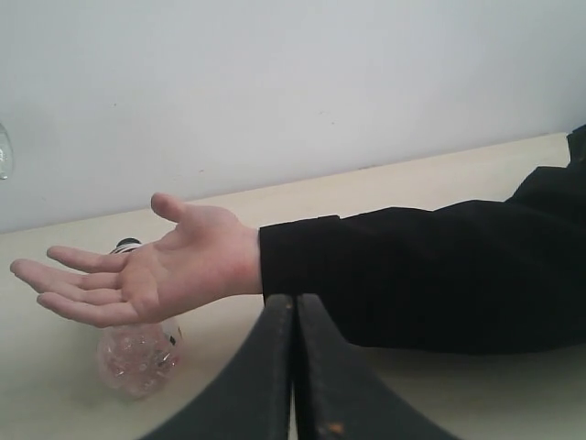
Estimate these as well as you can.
In camera coordinates, the pink bottle at (137,357) has a depth of 35.9 cm.
In camera coordinates, the point at (309,84) has a depth of 61.8 cm.
In camera coordinates, the point at (476,156) has a depth of 67.2 cm.
In camera coordinates, the point at (129,414) has a depth of 36.1 cm.
In camera coordinates, the point at (95,426) has a depth of 35.6 cm.
